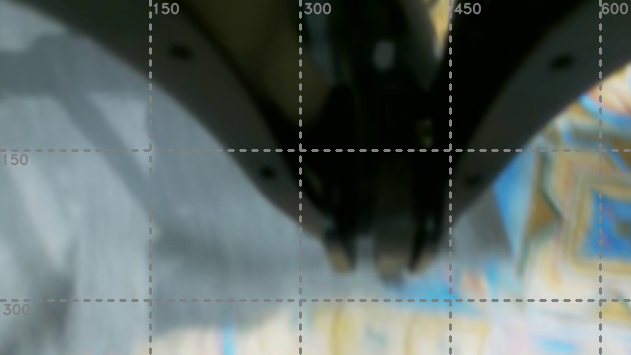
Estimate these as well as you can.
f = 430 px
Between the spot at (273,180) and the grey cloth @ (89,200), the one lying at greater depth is the grey cloth @ (89,200).
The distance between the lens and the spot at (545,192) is six inches.
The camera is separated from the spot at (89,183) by seven inches.
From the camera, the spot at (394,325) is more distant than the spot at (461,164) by three inches.
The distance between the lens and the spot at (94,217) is seven inches.
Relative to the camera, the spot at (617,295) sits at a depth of six inches.
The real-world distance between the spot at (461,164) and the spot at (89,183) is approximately five inches.
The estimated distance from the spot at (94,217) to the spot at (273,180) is four inches.
